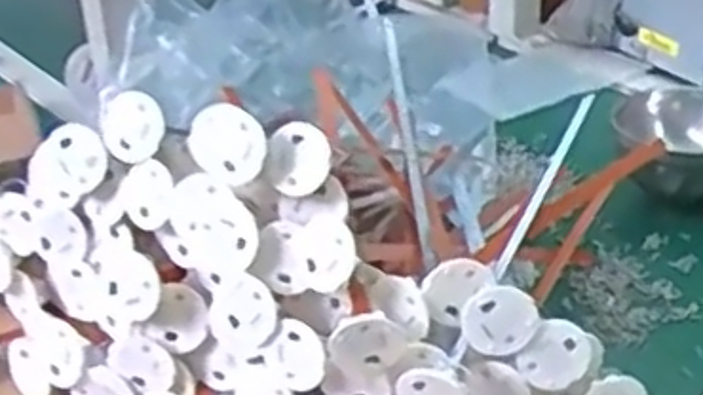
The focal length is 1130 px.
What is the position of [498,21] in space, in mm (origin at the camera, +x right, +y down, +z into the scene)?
(160, -190, 1226)

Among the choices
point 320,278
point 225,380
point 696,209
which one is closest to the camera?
point 320,278

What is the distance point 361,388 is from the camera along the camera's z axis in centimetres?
59.6

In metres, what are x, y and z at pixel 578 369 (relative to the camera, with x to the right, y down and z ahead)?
(0.120, 0.091, 0.587)

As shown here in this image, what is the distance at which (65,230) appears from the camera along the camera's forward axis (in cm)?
68.8

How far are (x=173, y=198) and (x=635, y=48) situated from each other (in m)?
0.643

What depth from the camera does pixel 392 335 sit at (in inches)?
22.24

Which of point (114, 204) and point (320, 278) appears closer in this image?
point (320, 278)

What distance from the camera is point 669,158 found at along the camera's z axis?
2.671ft

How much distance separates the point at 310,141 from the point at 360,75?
0.490 meters

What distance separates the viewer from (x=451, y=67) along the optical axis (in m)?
1.155

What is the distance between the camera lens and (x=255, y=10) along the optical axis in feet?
3.553

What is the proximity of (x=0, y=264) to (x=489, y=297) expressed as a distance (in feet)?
1.088

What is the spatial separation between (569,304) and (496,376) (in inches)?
6.84

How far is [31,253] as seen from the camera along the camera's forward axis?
724mm

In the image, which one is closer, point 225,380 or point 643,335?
point 225,380

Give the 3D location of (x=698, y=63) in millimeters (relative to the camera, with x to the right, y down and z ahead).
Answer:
(330, -128, 1060)

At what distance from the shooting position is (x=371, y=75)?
110.1 centimetres

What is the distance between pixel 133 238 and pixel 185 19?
317 millimetres

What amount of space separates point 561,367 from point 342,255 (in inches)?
5.13

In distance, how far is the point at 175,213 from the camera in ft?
2.082

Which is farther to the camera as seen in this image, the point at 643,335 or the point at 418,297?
the point at 643,335

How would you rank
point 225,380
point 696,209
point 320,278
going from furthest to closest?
point 696,209, point 225,380, point 320,278
